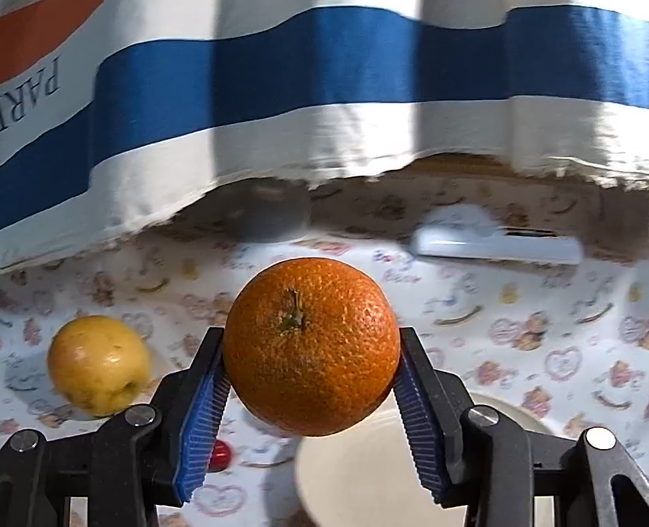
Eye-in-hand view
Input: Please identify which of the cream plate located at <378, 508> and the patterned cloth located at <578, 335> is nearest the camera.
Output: The cream plate, by the look of it.
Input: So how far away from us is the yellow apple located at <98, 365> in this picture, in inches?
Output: Roughly 10.8 inches from the viewpoint.
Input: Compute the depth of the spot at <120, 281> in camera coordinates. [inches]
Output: The depth is 13.8 inches.
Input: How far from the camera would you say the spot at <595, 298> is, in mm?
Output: 297 millimeters.
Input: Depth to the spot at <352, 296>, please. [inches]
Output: Somewhere near 4.0 inches.
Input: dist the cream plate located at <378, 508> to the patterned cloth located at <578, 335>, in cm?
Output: Roughly 22.3 centimeters in a straight line.
